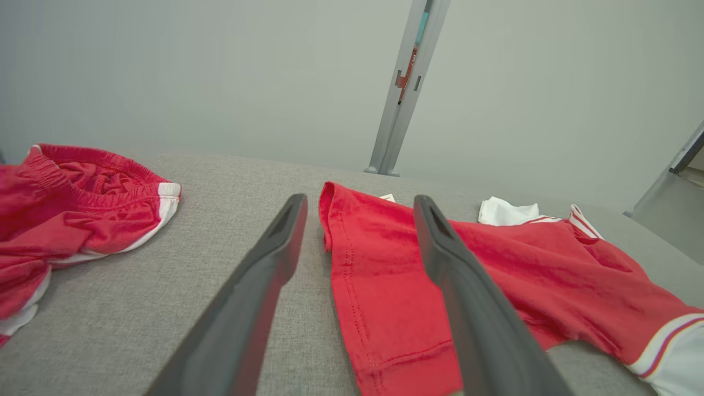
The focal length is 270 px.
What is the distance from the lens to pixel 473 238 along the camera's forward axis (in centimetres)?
26.5

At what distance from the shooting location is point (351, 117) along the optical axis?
691mm

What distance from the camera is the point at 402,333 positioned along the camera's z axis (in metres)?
0.192

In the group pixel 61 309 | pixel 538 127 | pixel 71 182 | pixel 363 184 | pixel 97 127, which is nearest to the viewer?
pixel 61 309

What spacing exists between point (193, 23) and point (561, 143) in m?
1.016

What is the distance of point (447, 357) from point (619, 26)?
916 millimetres

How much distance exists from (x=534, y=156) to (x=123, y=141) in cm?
114.6

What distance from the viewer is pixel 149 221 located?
0.233 m

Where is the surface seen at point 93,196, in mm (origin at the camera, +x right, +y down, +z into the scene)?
(-244, 8, 241)

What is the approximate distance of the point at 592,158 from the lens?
83.4 centimetres

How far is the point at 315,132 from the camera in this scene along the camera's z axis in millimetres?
702

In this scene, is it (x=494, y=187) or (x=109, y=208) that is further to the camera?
(x=494, y=187)

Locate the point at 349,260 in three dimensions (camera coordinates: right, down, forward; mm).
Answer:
(-3, 60, 222)

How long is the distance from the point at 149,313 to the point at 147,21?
63.5 centimetres

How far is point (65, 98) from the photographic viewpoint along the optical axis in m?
0.593

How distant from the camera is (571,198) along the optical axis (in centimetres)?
91.3

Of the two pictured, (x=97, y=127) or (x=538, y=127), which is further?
(x=538, y=127)

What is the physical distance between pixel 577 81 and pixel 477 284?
908 millimetres

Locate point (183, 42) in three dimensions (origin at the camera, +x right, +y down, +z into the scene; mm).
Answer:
(-368, -318, 566)

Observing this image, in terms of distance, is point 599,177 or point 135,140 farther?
point 599,177

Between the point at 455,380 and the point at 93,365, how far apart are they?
0.230 meters

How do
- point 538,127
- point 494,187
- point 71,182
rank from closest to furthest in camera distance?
point 71,182 → point 538,127 → point 494,187

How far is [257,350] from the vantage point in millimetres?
65
